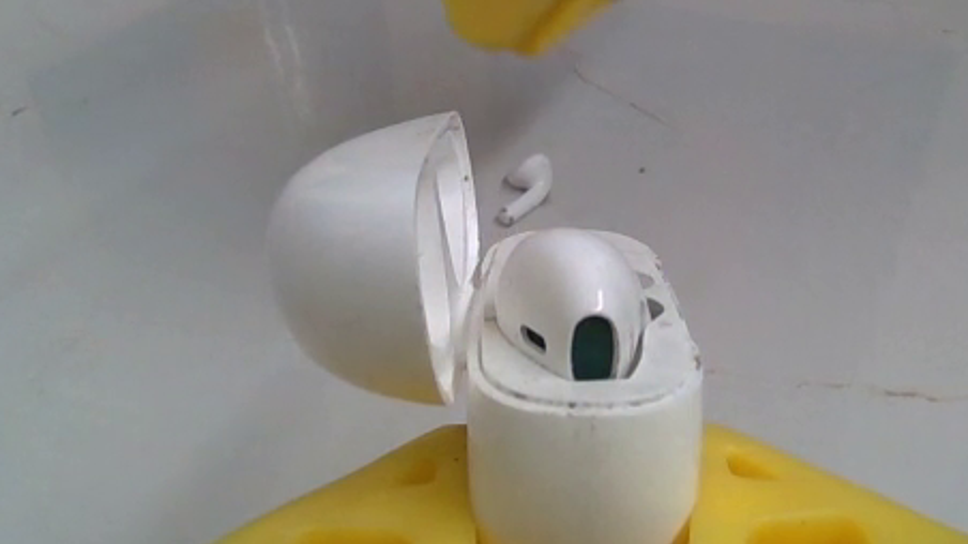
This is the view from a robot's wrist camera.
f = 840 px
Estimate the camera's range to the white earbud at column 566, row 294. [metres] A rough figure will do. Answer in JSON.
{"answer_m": 0.07}
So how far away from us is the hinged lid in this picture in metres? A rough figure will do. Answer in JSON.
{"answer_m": 0.07}
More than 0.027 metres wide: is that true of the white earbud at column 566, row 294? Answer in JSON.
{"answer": false}
